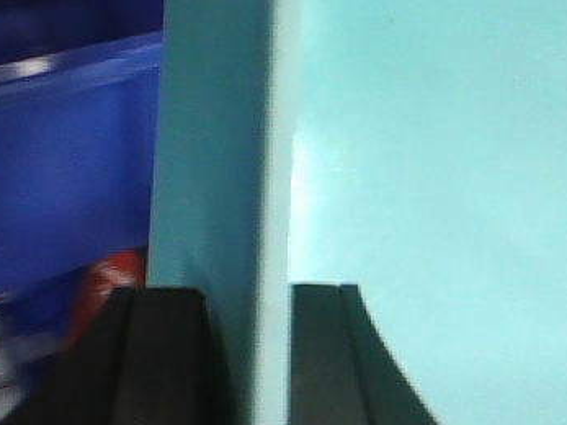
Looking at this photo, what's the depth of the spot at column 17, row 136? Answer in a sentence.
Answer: The camera is separated from the spot at column 17, row 136 by 18.0 inches.
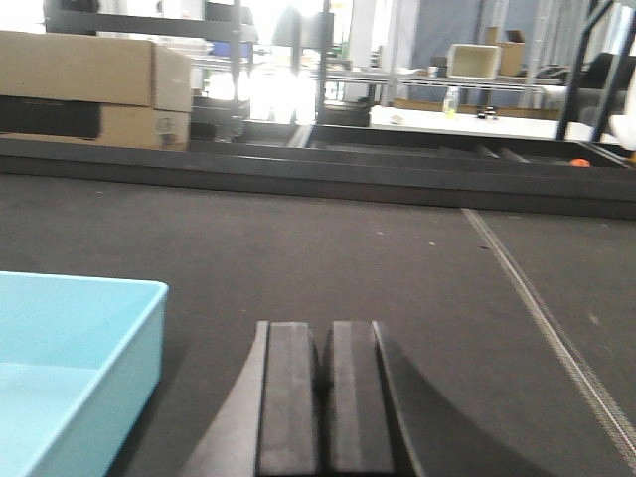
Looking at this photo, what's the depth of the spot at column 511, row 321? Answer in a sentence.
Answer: The camera is separated from the spot at column 511, row 321 by 25.2 inches.
